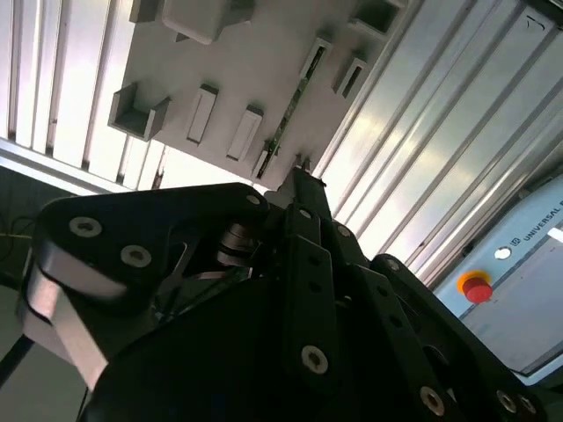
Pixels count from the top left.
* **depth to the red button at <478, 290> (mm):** 389
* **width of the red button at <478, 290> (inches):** 1.2
